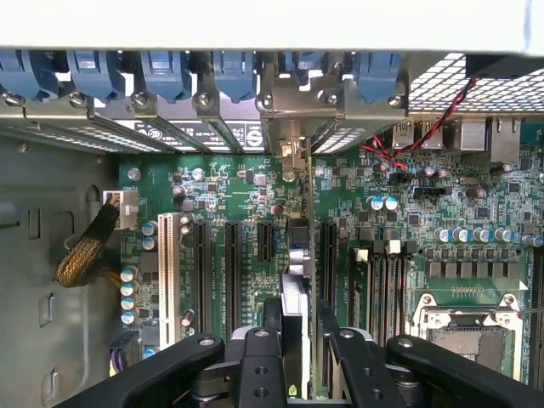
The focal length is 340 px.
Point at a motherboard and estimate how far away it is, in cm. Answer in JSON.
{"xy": [426, 246], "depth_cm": 22.0}
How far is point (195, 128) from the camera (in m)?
0.13
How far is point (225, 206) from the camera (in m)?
0.22
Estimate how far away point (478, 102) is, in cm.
15.8
